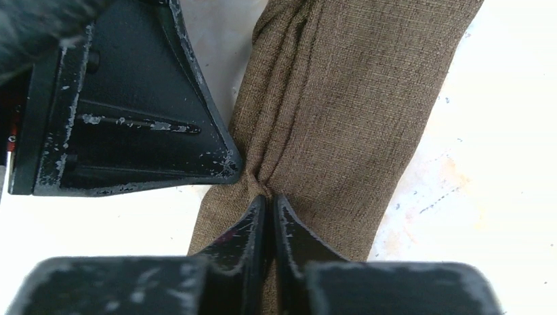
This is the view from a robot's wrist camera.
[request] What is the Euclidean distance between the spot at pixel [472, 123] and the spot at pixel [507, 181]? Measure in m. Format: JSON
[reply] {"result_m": 0.039}
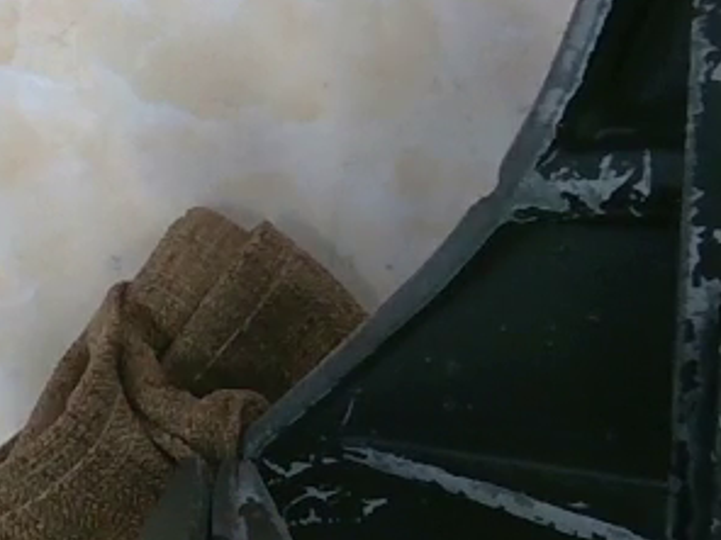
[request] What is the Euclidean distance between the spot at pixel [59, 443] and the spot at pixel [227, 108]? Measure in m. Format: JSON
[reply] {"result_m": 0.075}
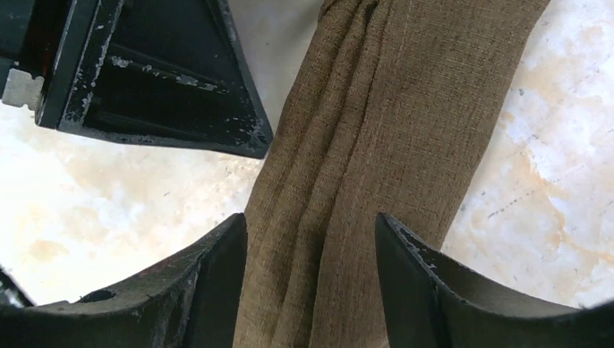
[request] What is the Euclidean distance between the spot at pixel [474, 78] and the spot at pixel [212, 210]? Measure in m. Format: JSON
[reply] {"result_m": 0.142}
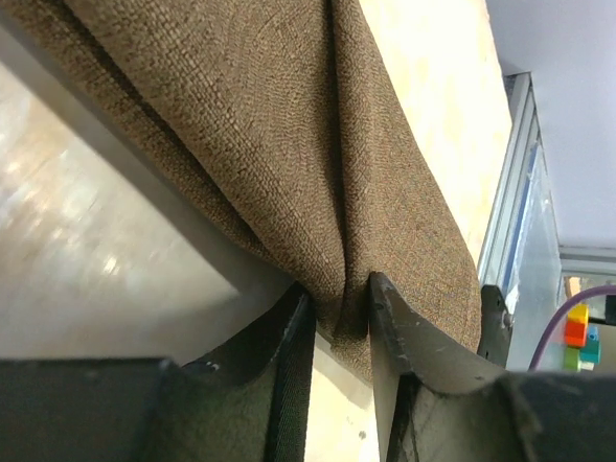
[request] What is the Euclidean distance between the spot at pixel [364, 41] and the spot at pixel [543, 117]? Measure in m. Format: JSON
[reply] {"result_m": 0.366}
